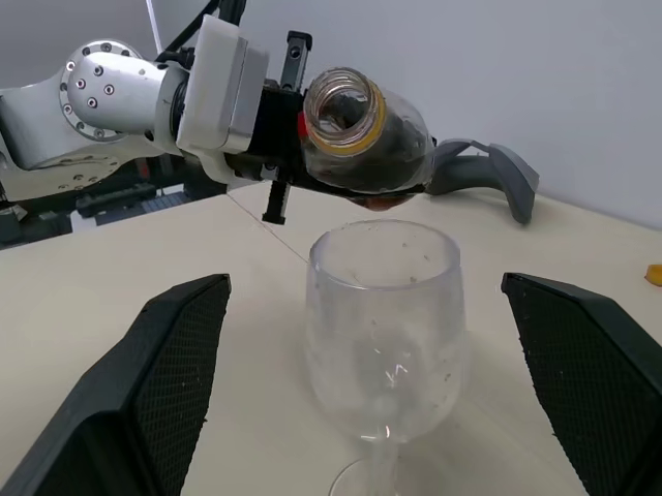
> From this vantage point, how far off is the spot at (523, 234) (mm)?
533 millimeters
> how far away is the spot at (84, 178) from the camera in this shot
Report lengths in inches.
10.8 inches
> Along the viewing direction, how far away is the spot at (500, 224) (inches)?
22.1 inches
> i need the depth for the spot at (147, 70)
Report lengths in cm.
22.8 centimeters
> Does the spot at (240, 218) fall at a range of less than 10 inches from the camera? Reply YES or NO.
NO
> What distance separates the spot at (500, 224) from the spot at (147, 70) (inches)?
19.0 inches
